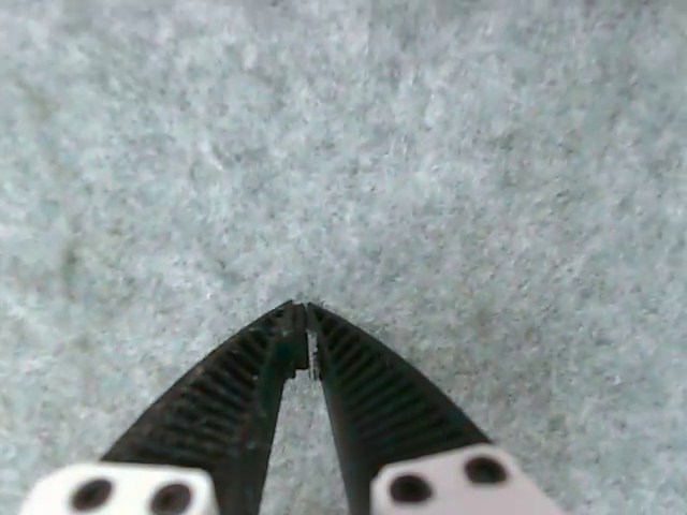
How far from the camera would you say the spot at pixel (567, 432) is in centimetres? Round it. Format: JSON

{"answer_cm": 14}

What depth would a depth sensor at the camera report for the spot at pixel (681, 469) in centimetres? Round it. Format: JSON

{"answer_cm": 15}

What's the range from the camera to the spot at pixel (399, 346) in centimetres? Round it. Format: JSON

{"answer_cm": 13}

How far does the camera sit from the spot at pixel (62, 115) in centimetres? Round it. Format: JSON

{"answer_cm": 11}

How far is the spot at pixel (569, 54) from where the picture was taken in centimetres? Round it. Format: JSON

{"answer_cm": 11}

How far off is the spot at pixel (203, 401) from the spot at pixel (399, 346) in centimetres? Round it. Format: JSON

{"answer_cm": 6}

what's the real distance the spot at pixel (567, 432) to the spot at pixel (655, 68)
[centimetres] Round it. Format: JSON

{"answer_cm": 10}

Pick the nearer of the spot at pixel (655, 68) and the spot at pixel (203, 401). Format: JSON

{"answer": "spot at pixel (203, 401)"}

